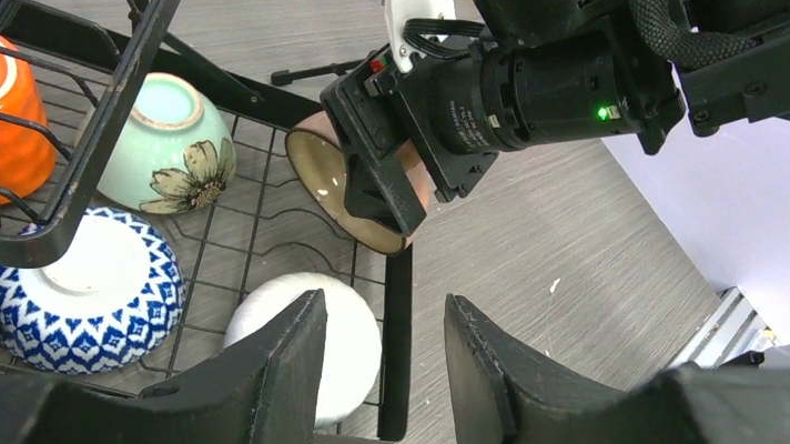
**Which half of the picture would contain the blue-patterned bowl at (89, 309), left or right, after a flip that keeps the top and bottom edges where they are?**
right

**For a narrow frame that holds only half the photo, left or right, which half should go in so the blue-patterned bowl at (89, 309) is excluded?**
right

